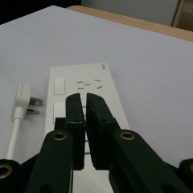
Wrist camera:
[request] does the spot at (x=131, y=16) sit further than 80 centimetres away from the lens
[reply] Yes
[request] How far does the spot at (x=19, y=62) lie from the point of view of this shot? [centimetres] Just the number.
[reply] 30.4
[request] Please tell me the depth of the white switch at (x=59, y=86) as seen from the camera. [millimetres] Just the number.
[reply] 218
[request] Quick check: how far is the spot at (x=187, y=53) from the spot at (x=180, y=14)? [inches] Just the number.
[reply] 44.8
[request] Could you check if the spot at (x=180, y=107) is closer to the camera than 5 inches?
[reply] No
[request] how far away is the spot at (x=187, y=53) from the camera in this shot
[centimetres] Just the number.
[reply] 32.7
